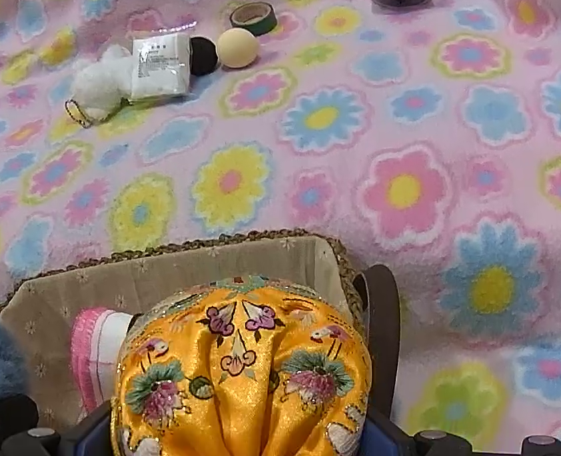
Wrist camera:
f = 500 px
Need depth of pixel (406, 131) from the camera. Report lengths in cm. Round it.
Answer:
About 31 cm
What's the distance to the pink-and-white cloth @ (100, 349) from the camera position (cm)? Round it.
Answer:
About 26 cm
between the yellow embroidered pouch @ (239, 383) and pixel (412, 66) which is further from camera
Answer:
Pixel (412, 66)
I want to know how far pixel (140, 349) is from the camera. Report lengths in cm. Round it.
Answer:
About 11 cm
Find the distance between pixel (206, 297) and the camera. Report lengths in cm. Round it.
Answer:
About 12 cm
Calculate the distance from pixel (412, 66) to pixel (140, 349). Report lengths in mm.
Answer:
About 334 mm
